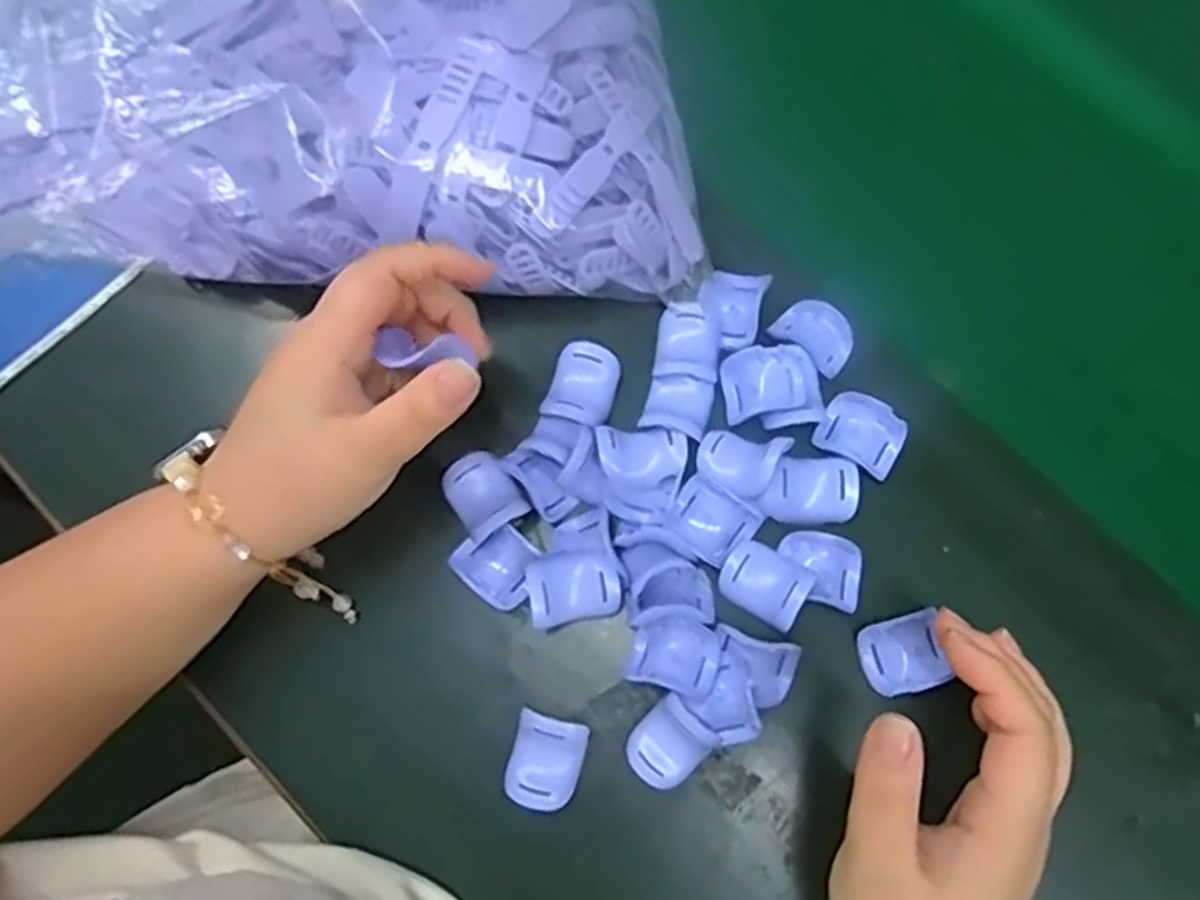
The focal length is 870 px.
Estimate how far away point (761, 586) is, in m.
0.361
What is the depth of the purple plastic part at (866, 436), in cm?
39.2
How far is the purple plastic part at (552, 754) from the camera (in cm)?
36.3
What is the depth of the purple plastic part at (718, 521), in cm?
37.9
